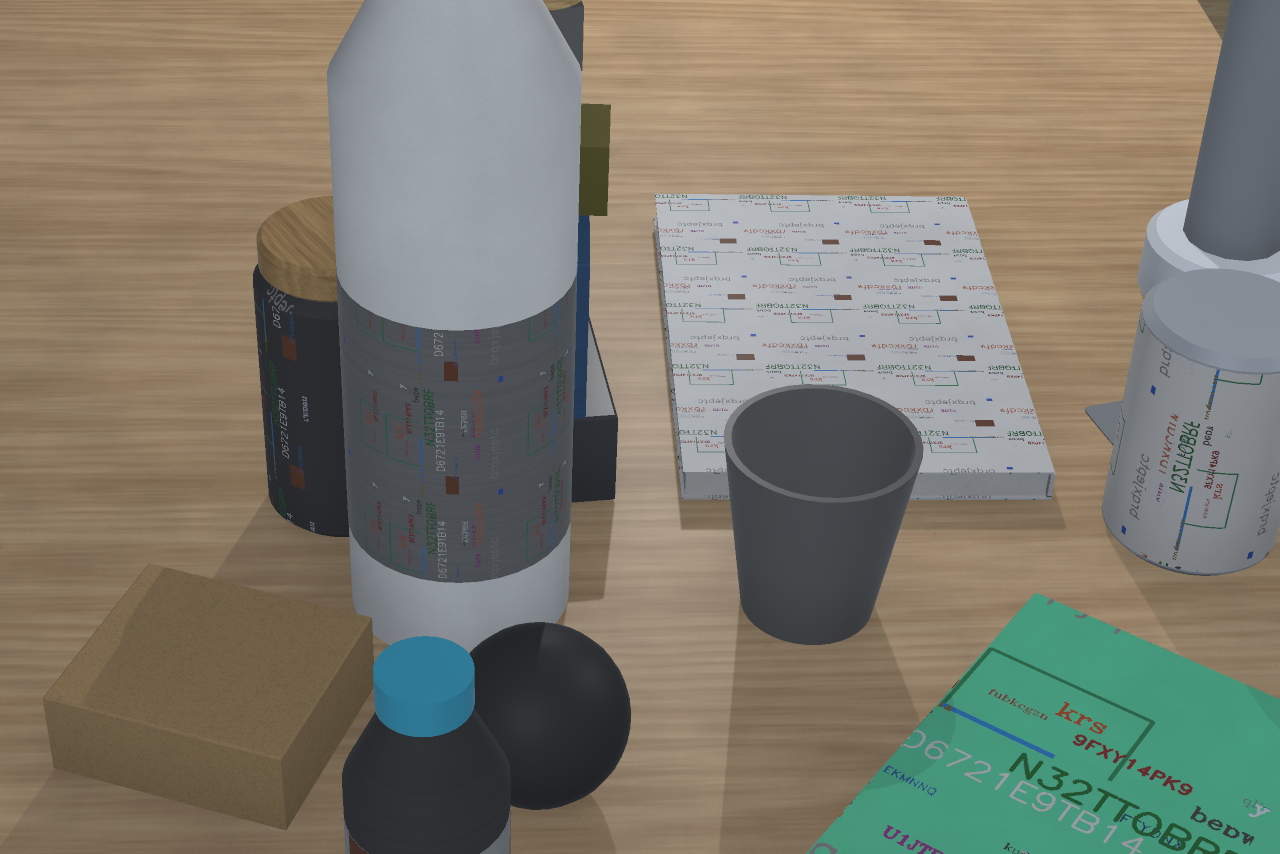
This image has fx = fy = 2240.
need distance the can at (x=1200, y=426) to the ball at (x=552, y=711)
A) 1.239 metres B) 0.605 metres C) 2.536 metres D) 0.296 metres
D)
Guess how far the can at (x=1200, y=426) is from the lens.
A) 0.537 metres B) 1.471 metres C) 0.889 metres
C)
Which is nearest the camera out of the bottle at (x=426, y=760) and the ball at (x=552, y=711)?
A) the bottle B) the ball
A)
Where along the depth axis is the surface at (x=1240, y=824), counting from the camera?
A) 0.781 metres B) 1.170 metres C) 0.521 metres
A)
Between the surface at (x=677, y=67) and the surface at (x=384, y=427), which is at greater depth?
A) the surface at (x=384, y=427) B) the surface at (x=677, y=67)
B)
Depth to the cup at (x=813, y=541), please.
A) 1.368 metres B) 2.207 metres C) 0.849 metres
C)
